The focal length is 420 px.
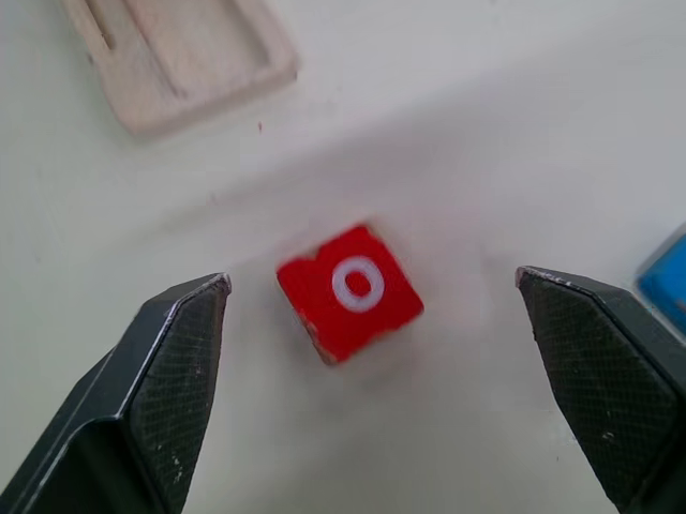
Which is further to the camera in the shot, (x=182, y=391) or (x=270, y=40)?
(x=270, y=40)

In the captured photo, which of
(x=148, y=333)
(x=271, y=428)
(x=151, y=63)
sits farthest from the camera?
(x=151, y=63)

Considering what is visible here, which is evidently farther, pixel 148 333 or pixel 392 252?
pixel 392 252

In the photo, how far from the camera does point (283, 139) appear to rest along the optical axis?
13.7 centimetres

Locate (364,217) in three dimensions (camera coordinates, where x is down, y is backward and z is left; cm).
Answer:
(-1.2, -12.9, -0.8)

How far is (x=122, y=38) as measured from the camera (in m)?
0.143

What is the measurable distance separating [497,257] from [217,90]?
0.105 meters

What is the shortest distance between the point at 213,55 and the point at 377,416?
5.02 inches

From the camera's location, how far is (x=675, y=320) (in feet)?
0.400

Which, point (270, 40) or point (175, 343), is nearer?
point (175, 343)

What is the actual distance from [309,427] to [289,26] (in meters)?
0.132

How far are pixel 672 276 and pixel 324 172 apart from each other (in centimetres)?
10.9

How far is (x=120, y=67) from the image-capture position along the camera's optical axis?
0.459 ft

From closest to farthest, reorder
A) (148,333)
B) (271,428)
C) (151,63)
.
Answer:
1. (148,333)
2. (271,428)
3. (151,63)

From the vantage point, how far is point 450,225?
128 millimetres

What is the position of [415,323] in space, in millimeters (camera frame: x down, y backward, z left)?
(19, -118, -22)

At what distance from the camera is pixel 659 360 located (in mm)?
60

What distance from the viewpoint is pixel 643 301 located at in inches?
4.94

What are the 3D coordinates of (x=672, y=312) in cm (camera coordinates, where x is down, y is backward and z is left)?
(1.7, -12.2, -9.8)

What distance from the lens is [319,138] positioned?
13.8 centimetres

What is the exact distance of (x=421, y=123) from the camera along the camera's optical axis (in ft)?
0.459

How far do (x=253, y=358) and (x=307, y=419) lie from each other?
21 mm

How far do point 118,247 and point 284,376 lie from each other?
2.48 inches
